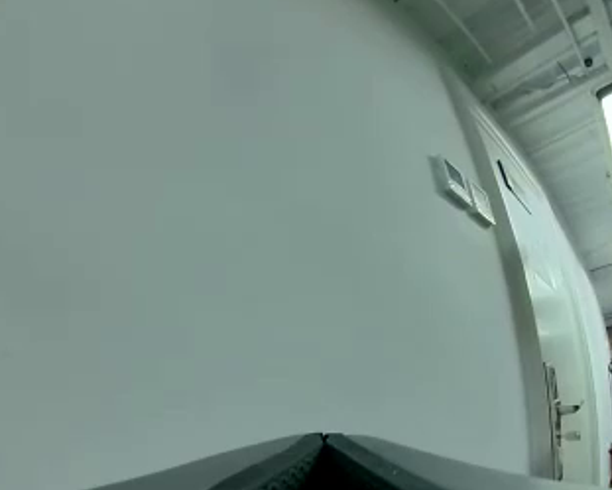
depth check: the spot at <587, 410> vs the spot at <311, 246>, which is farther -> The spot at <587, 410>.
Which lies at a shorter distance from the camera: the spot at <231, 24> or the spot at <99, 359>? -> The spot at <99, 359>.
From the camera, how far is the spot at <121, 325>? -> About 0.155 m.
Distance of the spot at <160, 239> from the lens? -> About 0.190 m.
